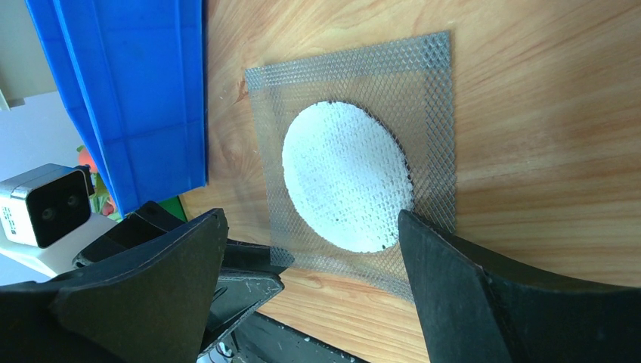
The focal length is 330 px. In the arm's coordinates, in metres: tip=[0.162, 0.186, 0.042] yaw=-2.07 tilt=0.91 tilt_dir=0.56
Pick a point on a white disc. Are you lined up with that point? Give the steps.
White disc: at (348, 184)
Spot straight below the gripper: (355, 193)
Error right in the image: about -0.006 m
Error up in the image: about 0.002 m
Image right, in the arm's axes = (cos(yaw), sin(yaw)) = (cos(-2.07), sin(-2.07)) = (-0.479, -0.878)
Image up, in the arm's axes = (-sin(yaw), cos(yaw)) = (0.878, -0.479)
Move = error right * image right + error up * image up = -0.006 * (-0.479, -0.878) + 0.002 * (0.878, -0.479) = (0.005, 0.004) m
Target = tip + move = (0.162, 0.186) + (0.005, 0.004) = (0.167, 0.190) m
Length of the move = sqrt(0.005^2 + 0.004^2) = 0.006 m
Lined up (within 0.02 m)? 0.006 < 0.02, so yes
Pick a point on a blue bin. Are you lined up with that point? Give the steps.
Blue bin: at (123, 45)
Spot straight below the gripper: (355, 193)
Error right in the image: about -0.153 m
Error up in the image: about 0.067 m
Image right, in the arm's axes = (cos(yaw), sin(yaw)) = (cos(-2.07), sin(-2.07)) = (-0.479, -0.878)
Image up, in the arm's axes = (-sin(yaw), cos(yaw)) = (0.878, -0.479)
Move = error right * image right + error up * image up = -0.153 * (-0.479, -0.878) + 0.067 * (0.878, -0.479) = (0.132, 0.102) m
Target = tip + move = (0.162, 0.186) + (0.132, 0.102) = (0.294, 0.288) m
Length of the move = sqrt(0.132^2 + 0.102^2) = 0.167 m
Lined up (within 0.02 m)? 0.167 >= 0.02, so no
